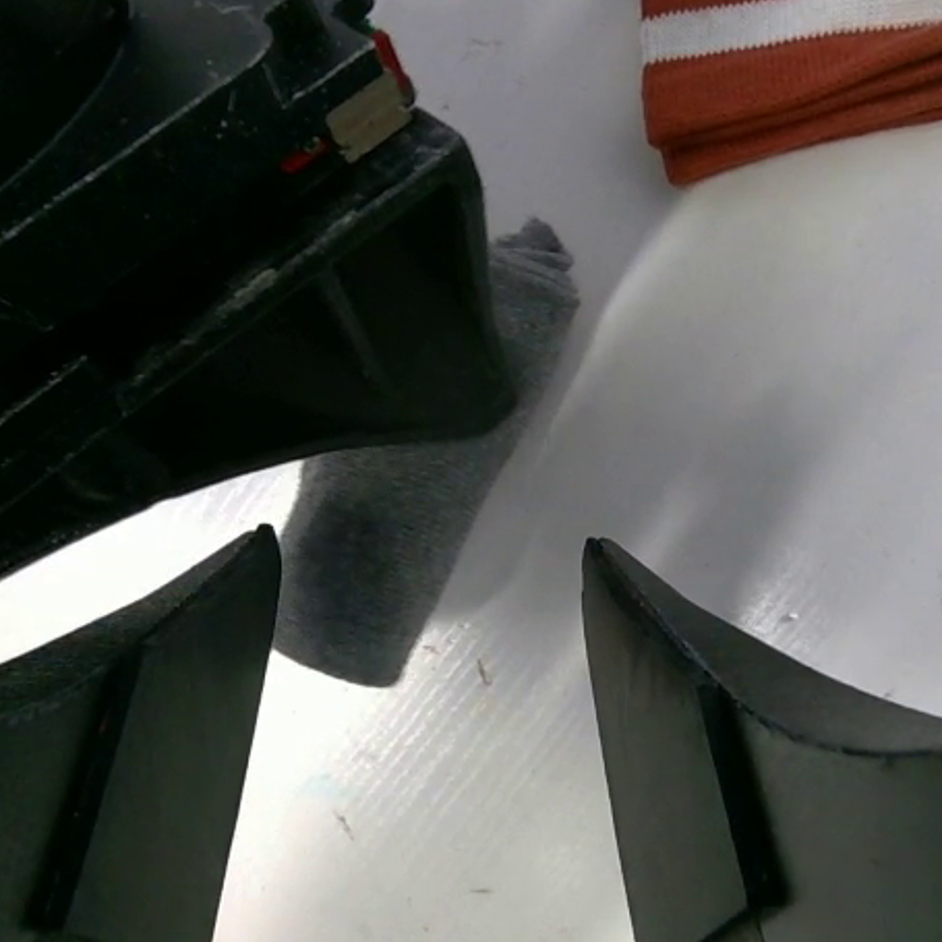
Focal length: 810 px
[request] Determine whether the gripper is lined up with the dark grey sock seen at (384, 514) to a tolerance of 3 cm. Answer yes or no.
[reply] yes
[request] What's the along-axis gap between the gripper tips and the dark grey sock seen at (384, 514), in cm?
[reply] approx. 1.4 cm
